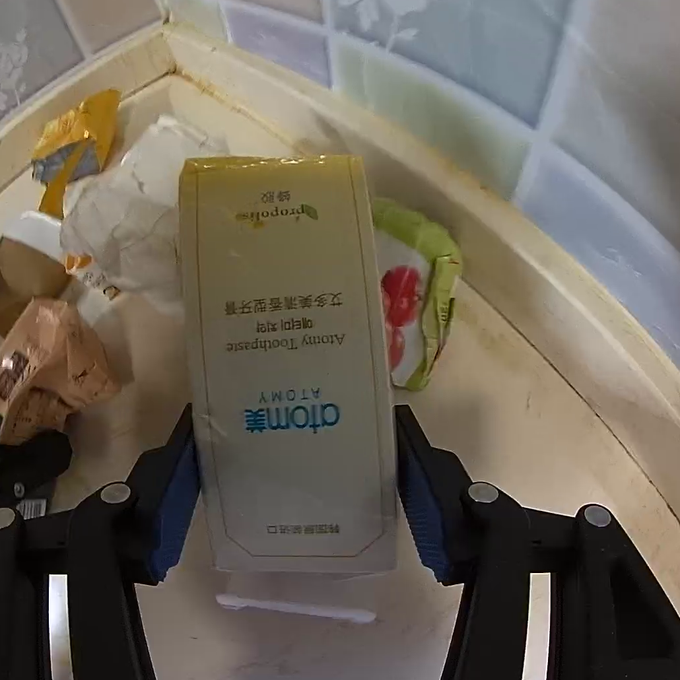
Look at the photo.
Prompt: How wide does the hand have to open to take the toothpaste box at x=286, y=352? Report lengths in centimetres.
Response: 4.8 centimetres

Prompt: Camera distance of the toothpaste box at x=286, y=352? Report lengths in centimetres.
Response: 9.7 centimetres

